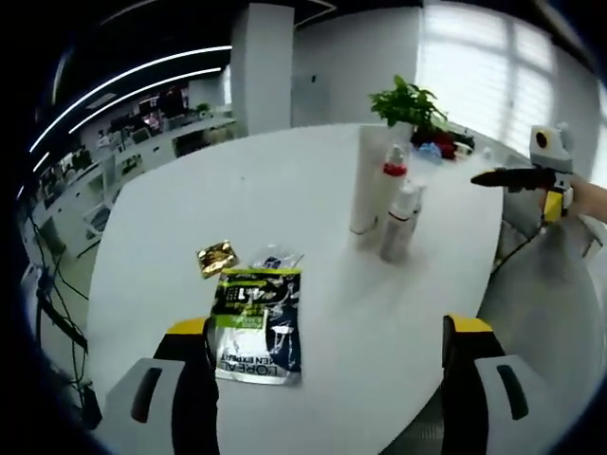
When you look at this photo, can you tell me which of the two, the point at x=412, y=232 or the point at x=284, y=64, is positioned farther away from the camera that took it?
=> The point at x=284, y=64
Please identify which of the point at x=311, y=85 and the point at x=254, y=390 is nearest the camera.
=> The point at x=254, y=390
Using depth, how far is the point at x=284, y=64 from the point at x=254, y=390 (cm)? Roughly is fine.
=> 314 centimeters
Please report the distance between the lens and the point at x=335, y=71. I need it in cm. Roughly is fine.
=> 222 centimeters
